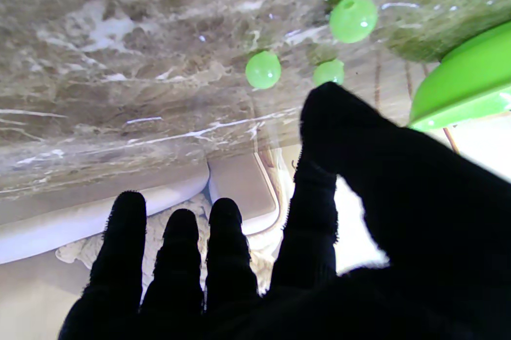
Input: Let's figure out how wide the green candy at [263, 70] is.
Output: 0.8 inches
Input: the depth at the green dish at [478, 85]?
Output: 6.5 inches
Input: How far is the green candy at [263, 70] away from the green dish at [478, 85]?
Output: 5.5 inches
